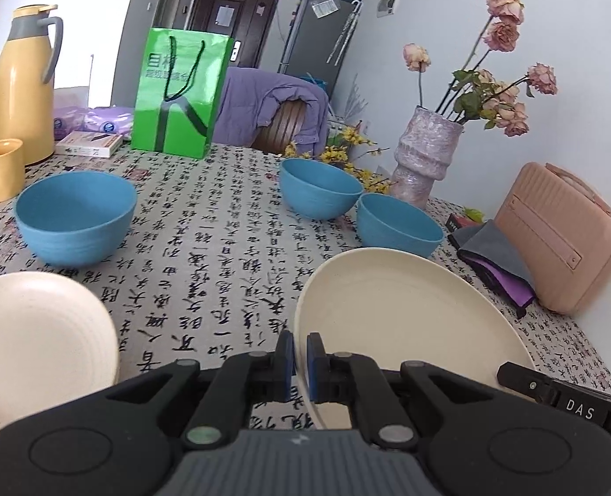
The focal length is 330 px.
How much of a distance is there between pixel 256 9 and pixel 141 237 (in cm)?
502.3

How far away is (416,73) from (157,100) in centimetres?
148.7

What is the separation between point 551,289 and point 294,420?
591 millimetres

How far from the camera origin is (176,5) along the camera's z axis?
3.131 metres

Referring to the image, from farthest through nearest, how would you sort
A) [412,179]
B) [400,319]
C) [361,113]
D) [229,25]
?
[229,25], [361,113], [412,179], [400,319]

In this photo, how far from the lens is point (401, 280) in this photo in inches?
9.49

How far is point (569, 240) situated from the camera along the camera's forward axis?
50.5cm

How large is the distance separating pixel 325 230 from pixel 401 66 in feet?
5.575

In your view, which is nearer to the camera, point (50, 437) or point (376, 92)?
point (50, 437)

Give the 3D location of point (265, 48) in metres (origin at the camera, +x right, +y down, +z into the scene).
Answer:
(-0.588, -3.020, 4.273)

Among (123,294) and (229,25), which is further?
(229,25)

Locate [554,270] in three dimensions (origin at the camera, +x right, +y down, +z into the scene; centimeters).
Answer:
(51.3, 4.2, 53.4)

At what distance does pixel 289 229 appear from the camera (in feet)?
1.724

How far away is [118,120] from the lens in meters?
0.632

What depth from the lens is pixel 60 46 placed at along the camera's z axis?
378 mm

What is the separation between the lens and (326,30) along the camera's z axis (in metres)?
2.734

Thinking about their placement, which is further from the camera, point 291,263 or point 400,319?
point 291,263

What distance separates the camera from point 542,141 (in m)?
0.750

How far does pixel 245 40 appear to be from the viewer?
417.4cm

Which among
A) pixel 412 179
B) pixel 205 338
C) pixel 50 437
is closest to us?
pixel 50 437

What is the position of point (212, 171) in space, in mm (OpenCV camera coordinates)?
(-191, -159, 645)

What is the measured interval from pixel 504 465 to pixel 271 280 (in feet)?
1.214

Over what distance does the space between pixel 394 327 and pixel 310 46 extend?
3323 mm
